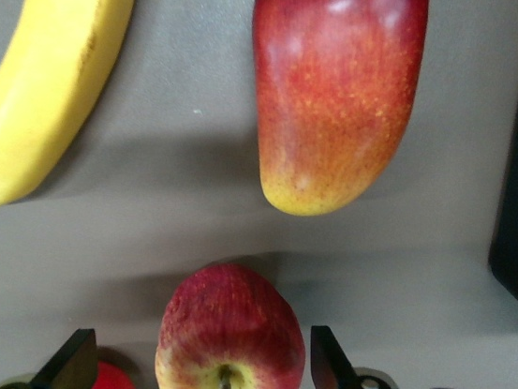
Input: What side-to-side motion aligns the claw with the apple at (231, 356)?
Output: right by 1.2 cm
